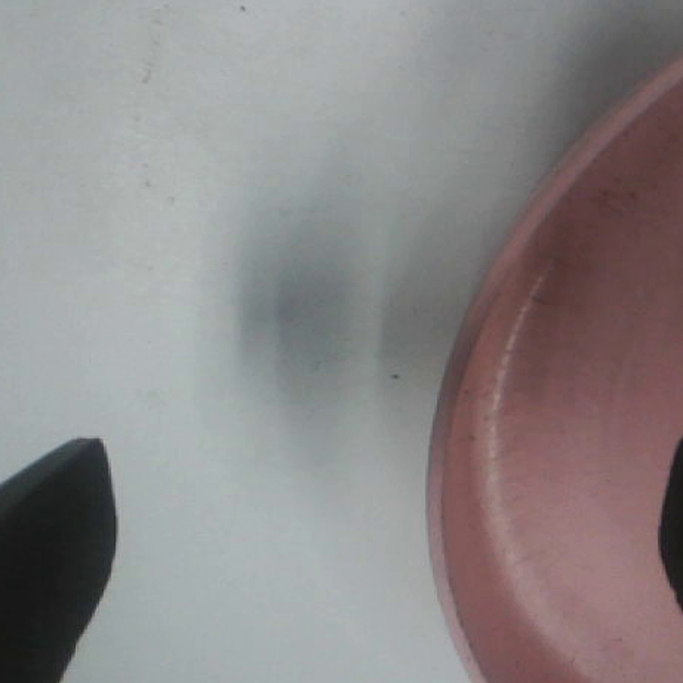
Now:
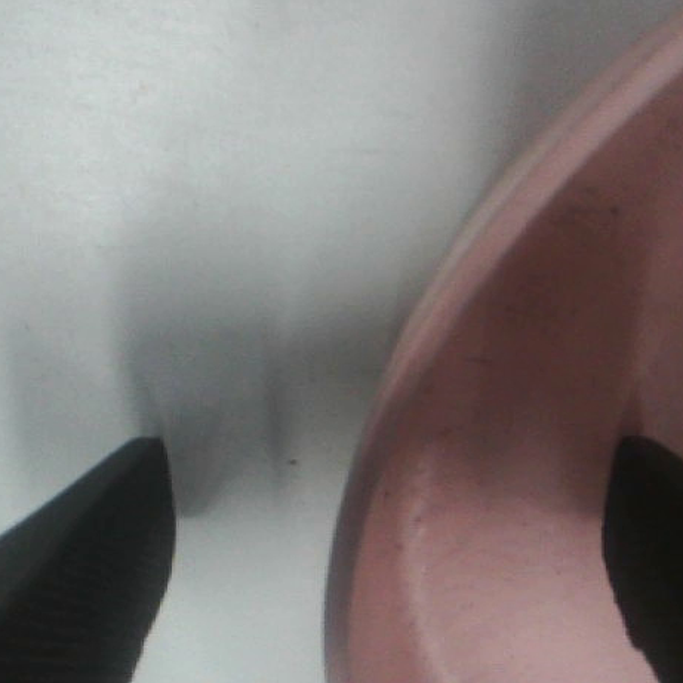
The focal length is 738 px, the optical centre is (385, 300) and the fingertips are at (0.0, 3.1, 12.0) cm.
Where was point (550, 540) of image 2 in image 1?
[581, 446]
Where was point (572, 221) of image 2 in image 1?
[603, 201]
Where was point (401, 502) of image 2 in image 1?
[480, 396]
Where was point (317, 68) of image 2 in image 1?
[438, 97]
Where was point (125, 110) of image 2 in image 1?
[308, 118]
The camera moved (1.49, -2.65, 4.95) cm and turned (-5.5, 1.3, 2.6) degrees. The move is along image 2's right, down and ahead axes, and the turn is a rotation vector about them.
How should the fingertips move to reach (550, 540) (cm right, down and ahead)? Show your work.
In image 1: (581, 446)
Lens distortion: small
Corrected for the turn = (581, 446) rotated by (5.5, -1.3, -2.6) degrees = (565, 364)
Shift in y = 364 − 540 = -176 px
Pixels from centre = 364 − 300 = 64 px
Depth = (focal length × move down − pixels from centre × move ahead) ÷ shift = (738 × (-2.65) − 64 × 4.95) ÷ (-176) = (-1955.7 − 316.8) ÷ (-176) = -2272.5 ÷ (-176) = 12.9 cm
Right of the camera = (x − centre x) × depth ÷ focal length = (550 − 385) × 12.9 ÷ 738 = 2.9 cm
Down from the camera = (y − centre y) × depth ÷ focal length = (540 − 300) × 12.9 ÷ 738 = 4.2 cm
From the fingertips = (right, down, depth) − fingertips = (2.9, 4.2, 12.9) − (0.0, 3.1, 12.0) = (2.9, 1.1, 0.9) cm
Is that point where the fingertips would close? maybe
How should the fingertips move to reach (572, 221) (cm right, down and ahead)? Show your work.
In image 1: (603, 201)
Lens distortion: small
Corrected for the turn = (603, 201) rotated by (5.5, -1.3, -2.6) degrees = (582, 119)
Shift in y = 119 − 221 = -102 px
Pixels from centre = 119 − 300 = -181 px
Depth = (focal length × move down − pixels from centre × move ahead) ÷ shift = (738 × (-2.65) − (-181) × 4.95) ÷ (-102) = (-1955.7 − (-895.95)) ÷ (-102) = -1059.75 ÷ (-102) = 10.4 cm
Right of the camera = (x − centre x) × depth ÷ focal length = (572 − 385) × 10.4 ÷ 738 = 2.6 cm
Down from the camera = (y − centre y) × depth ÷ focal length = (221 − 300) × 10.4 ÷ 738 = -1.1 cm
From the fingertips = (right, down, depth) − fingertips = (2.6, -1.1, 10.4) − (0.0, 3.1, 12.0) = (2.6, -4.2, -1.6) cm
Is that point where the fingertips would close? no
